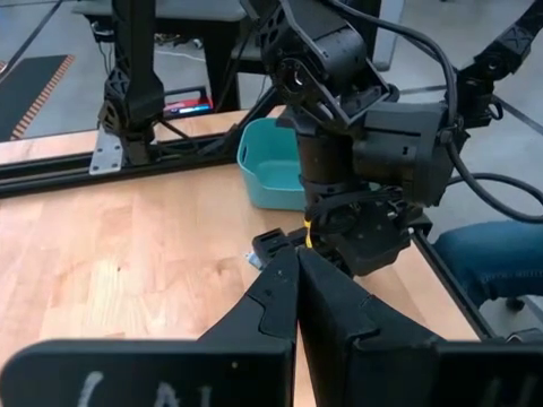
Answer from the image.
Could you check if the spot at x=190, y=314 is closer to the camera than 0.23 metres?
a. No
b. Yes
a
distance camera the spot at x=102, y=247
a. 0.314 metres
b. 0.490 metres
b
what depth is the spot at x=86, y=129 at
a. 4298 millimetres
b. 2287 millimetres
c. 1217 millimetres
b
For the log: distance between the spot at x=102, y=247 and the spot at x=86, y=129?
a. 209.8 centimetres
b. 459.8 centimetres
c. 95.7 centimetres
a
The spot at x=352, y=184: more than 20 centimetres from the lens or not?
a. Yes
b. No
a
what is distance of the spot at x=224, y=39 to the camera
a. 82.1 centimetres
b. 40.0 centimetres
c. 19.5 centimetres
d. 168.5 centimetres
a
